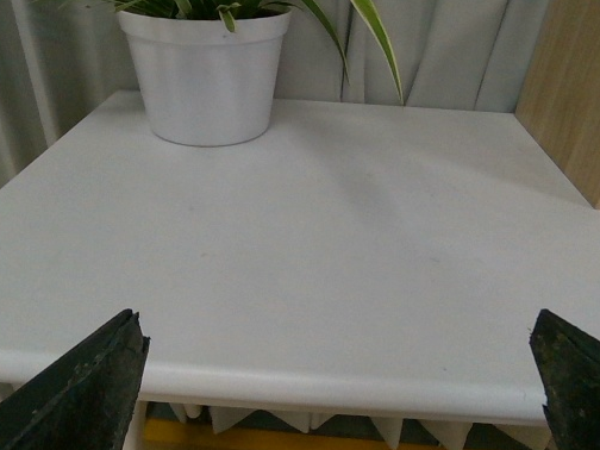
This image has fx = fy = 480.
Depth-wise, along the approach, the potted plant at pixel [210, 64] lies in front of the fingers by 40.5 cm.
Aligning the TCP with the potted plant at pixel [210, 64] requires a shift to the left.
